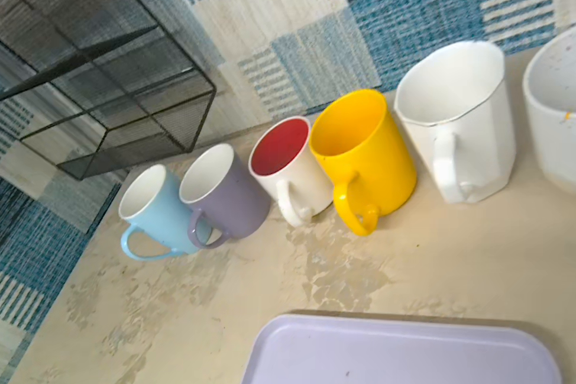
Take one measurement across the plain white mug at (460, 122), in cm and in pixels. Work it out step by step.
Physical size ≈ 7.8 cm
Opposite edges: (405, 129), (511, 116)
Size in pixels = sqrt((511 - 405)^2 + (129 - 116)^2) = 107 px
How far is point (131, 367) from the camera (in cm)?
51.8
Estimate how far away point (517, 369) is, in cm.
28.2
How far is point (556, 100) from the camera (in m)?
0.32
